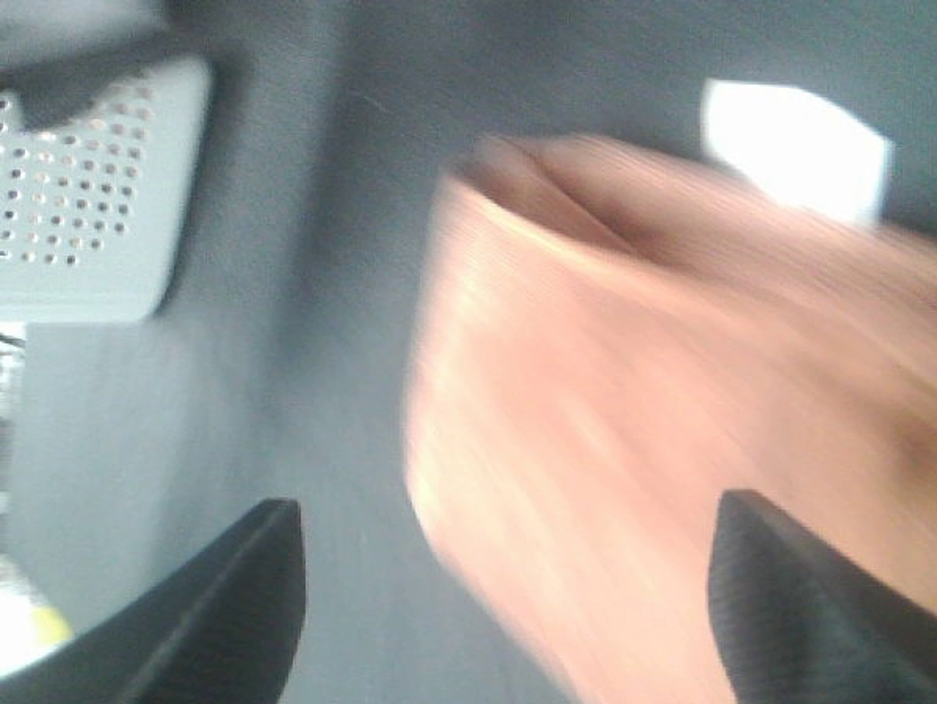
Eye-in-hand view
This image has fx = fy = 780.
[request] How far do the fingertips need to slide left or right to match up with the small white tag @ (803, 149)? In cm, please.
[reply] 7.8 cm to the right
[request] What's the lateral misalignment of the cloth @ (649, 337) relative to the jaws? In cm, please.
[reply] 4.5 cm to the right
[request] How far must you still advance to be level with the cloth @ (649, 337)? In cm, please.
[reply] 11.1 cm
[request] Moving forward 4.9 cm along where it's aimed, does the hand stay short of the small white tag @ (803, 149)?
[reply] Yes
